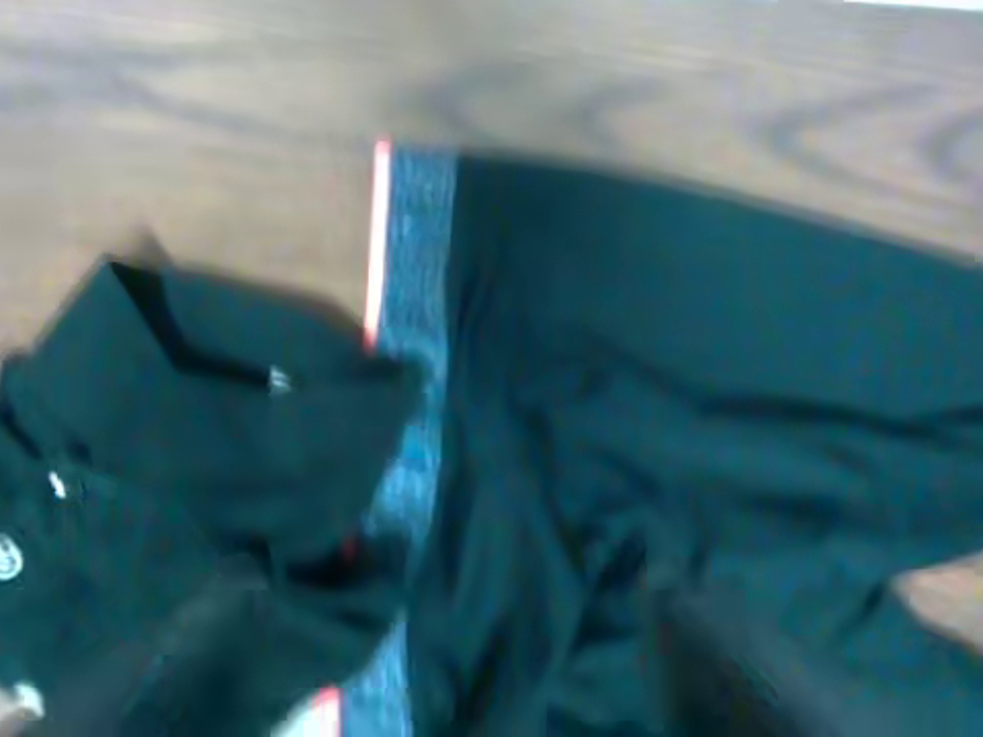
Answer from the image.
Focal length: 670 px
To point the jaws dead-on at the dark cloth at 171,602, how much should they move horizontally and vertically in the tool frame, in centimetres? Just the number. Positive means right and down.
[-11.5, 13.2]
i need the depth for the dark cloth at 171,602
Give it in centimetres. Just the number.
27.0
